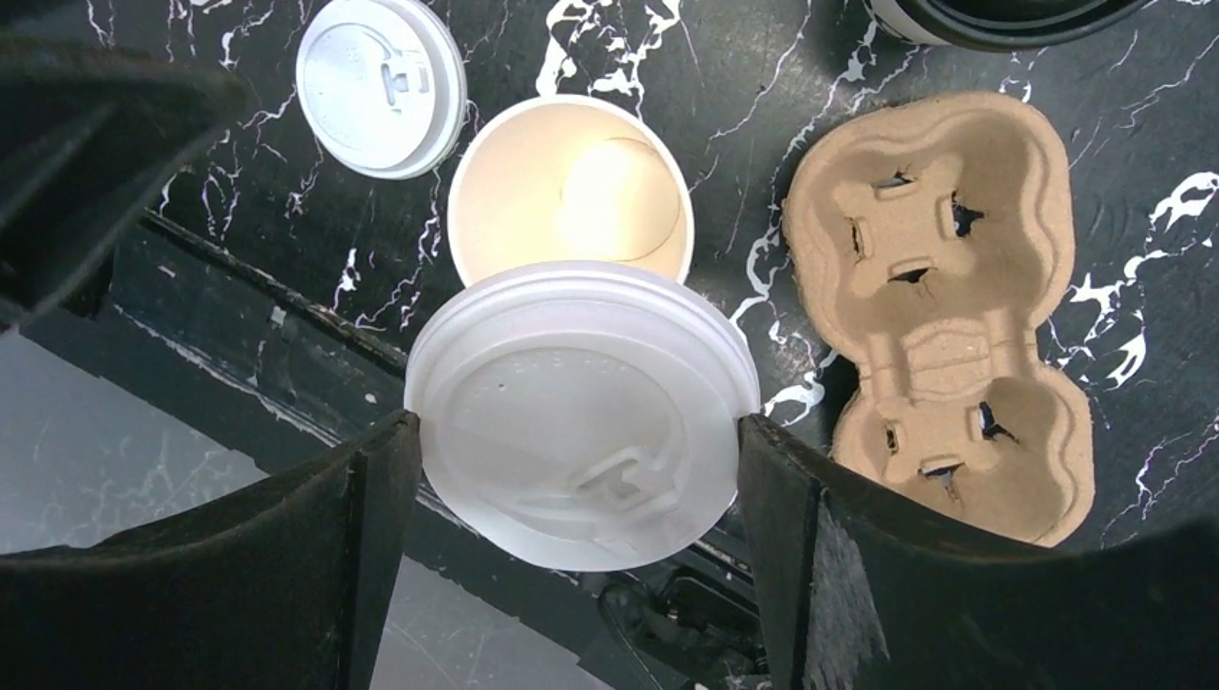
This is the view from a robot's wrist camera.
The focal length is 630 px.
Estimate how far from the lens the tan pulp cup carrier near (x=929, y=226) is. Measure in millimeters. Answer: 289 millimeters or so.
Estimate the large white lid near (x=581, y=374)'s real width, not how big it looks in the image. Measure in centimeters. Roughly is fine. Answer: It measures about 7 centimeters.
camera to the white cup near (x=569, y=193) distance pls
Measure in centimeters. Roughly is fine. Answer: It's roughly 31 centimeters from the lens.
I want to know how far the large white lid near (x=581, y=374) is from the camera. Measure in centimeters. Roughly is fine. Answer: Looks like 14 centimeters.
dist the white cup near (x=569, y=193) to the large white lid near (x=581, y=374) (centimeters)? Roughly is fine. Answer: Estimated: 20 centimeters.
